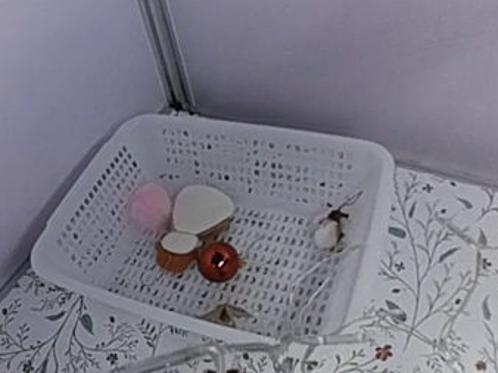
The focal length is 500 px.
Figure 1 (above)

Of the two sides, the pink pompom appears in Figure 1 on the left.
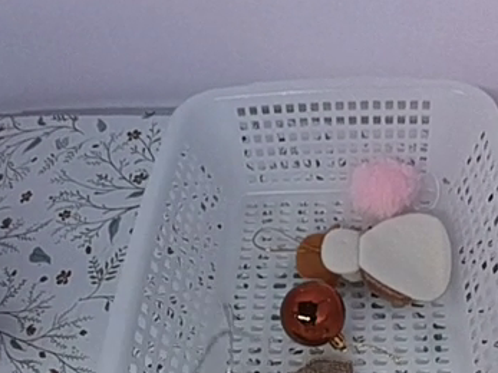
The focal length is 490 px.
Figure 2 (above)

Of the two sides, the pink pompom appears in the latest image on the right.
